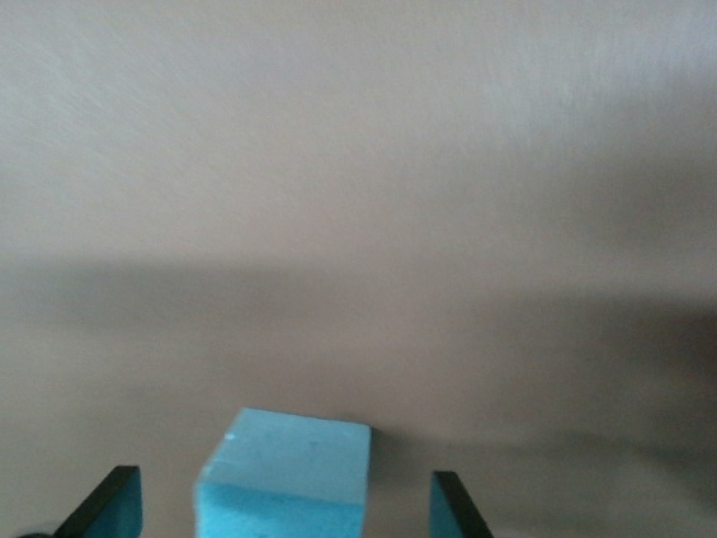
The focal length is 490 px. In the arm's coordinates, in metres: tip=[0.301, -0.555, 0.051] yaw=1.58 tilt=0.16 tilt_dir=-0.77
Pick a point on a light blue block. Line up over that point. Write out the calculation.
Light blue block: at (283, 505)
Spot straight below the gripper: (292, 477)
Offset right in the picture ≈ -0.001 m
Offset up in the picture ≈ -0.005 m
Picture right, in the arm's axes = (cos(yaw), sin(yaw)) = (cos(1.58), sin(1.58)) = (-0.009, 1.000)
Picture up, in the arm's axes = (-sin(yaw), cos(yaw)) = (-1.000, -0.009)
Move = offset right * picture right + offset up * picture up = -0.001 * (-0.009, 1.000) + (-0.005) * (-1.000, -0.009) = (0.005, -0.001) m
Target = tip + move = (0.301, -0.555) + (0.005, -0.001) = (0.306, -0.556) m
Length of the move = sqrt(0.005^2 + (-0.001)^2) = 0.005 m
Lined up to begin with (within 0.02 m)? 0.005 < 0.02, so yes
